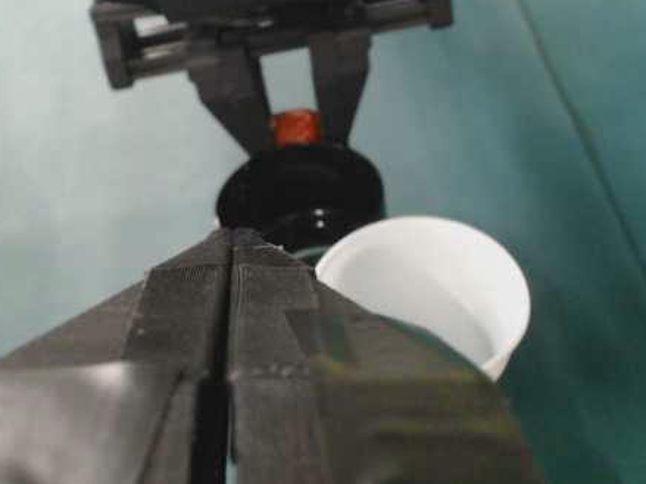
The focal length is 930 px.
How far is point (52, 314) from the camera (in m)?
0.459
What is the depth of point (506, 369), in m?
0.394
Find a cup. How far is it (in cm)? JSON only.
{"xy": [424, 287], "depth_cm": 37.9}
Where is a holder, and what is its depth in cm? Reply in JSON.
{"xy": [299, 199], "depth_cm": 44.0}
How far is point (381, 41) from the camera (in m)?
0.558
